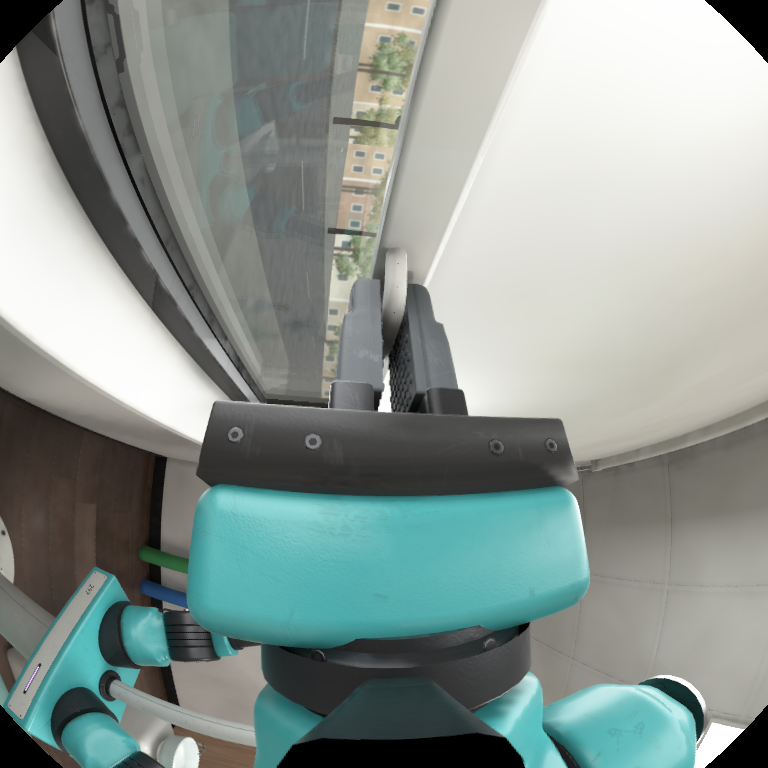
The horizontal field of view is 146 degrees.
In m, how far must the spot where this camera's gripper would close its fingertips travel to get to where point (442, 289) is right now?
0.03

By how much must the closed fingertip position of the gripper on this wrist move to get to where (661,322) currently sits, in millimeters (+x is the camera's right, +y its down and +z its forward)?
(186, -12, 11)

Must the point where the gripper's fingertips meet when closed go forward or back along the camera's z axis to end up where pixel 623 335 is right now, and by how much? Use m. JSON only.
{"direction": "forward", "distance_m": 0.032}

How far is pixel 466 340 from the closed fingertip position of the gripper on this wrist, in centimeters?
7.5

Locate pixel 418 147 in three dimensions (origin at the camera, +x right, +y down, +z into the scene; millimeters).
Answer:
(10, -65, 65)

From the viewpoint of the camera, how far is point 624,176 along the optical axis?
6.4 centimetres

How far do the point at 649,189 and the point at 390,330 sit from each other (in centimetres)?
11.9

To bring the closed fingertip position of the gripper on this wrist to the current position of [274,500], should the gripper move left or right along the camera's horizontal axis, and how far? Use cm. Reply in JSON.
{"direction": "left", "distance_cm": 2.2}

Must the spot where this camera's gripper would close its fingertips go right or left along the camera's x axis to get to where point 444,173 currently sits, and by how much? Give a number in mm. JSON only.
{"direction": "right", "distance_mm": 18}

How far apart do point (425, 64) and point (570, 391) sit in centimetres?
29.6

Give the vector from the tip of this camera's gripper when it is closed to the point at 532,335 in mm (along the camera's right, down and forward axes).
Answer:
(93, -1, 44)

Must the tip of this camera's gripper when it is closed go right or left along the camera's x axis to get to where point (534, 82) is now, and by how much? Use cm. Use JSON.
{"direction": "right", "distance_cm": 4.1}

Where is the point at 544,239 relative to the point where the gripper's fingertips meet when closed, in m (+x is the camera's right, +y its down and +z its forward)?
(0.065, -0.029, -0.027)

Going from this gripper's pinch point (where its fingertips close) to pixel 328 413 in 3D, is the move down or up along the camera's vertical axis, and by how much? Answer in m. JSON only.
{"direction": "down", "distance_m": 0.036}

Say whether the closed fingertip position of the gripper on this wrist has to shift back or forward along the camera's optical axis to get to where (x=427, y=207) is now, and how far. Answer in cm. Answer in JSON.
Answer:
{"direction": "back", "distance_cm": 4.2}

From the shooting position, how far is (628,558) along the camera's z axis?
0.97 meters

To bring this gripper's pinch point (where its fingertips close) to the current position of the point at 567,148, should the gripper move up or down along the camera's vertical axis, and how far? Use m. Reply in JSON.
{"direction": "up", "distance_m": 0.045}

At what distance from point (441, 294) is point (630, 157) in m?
0.11

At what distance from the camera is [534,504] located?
61 millimetres

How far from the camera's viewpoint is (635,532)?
0.98 meters
